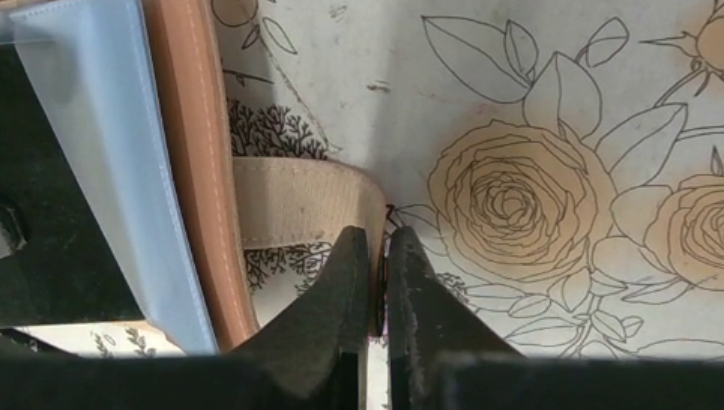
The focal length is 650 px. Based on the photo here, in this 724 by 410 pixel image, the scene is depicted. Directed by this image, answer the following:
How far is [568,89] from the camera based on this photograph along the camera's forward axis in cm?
12.4

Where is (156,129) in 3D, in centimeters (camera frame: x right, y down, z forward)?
(-5.0, -1.8, 15.8)

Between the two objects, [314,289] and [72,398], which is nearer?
[72,398]

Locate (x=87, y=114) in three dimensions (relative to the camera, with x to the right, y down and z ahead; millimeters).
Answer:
(-70, -23, 167)

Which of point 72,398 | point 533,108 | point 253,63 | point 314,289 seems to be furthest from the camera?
point 253,63

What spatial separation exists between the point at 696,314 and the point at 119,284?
15.5 centimetres

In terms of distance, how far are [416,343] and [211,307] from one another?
0.114m

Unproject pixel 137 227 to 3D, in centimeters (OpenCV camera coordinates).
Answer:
(-6.1, 0.6, 18.0)

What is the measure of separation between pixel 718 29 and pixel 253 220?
116mm

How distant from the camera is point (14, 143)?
0.180 meters

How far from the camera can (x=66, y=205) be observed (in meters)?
0.187

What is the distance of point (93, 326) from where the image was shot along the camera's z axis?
228 mm

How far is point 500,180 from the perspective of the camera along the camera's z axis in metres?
0.139

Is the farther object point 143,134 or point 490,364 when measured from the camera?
point 143,134

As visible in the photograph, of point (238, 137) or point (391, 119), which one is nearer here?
point (391, 119)

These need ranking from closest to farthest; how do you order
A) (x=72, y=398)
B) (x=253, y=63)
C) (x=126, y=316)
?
(x=72, y=398)
(x=253, y=63)
(x=126, y=316)

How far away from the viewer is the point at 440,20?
0.128m

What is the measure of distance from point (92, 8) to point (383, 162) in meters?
0.078

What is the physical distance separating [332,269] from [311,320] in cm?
2.4

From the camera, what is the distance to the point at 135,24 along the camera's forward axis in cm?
14.7

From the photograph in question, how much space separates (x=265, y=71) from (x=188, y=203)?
0.137 ft

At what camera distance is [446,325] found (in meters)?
0.089

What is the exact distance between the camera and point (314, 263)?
17.3 centimetres
